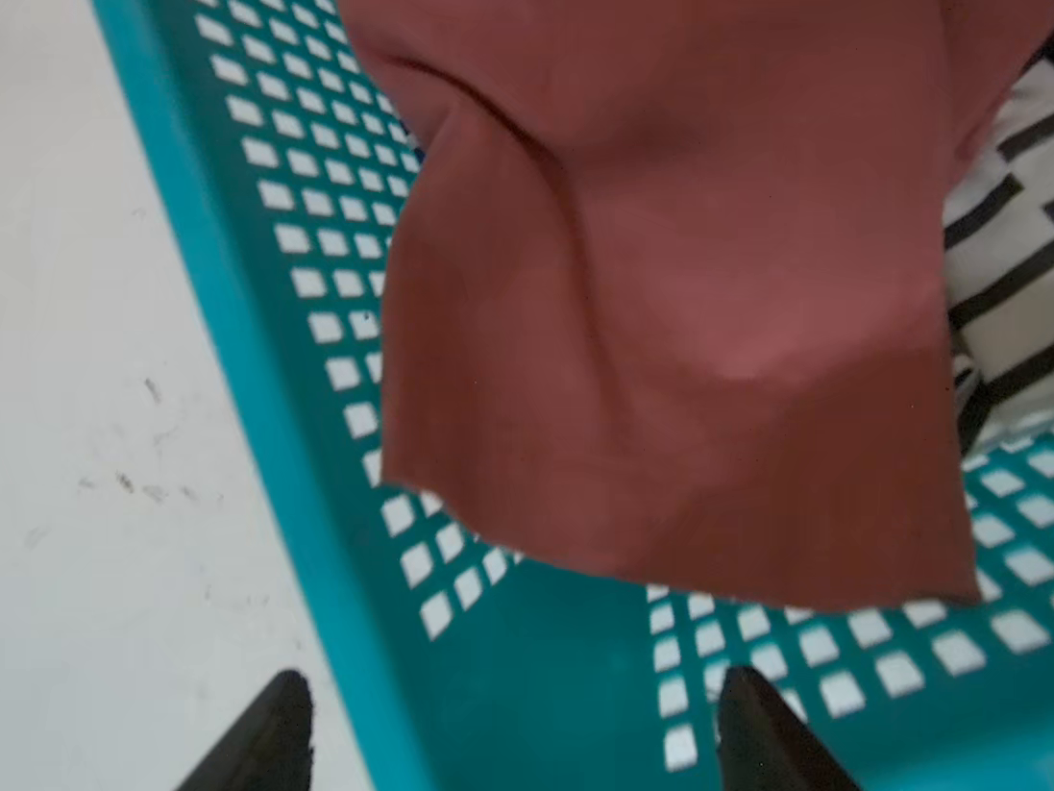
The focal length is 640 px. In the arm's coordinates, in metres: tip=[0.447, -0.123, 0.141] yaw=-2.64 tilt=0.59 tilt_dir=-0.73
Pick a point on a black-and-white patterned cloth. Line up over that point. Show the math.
Black-and-white patterned cloth: pixel (1047, 278)
Going straight down, the gripper lands at: (568, 572)
Gap right in the image ≈ 0.111 m
Gap up in the image ≈ 0.067 m
Image right, in the arm's axes = (cos(yaw), sin(yaw)) = (cos(-2.64), sin(-2.64)) = (-0.877, -0.481)
Image up, in the arm's axes = (-sin(yaw), cos(yaw)) = (0.481, -0.877)
Move = gap right * image right + gap up * image up = 0.111 * (-0.877, -0.481) + 0.067 * (0.481, -0.877) = (-0.065, -0.112) m
New position = tip + move = (0.447, -0.123) + (-0.065, -0.112) = (0.382, -0.235) m
Distance to move = sqrt((-0.065)^2 + (-0.112)^2) = 0.129 m
Already lined up (within 0.02 m)? 0.129 >= 0.02, so no
